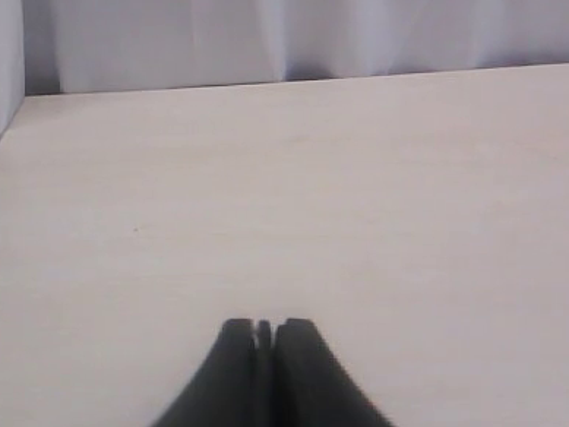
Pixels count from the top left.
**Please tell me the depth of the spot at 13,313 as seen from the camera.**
about 16.4 inches

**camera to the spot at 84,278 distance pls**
about 17.4 inches

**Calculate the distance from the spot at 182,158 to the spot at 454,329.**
about 10.5 inches

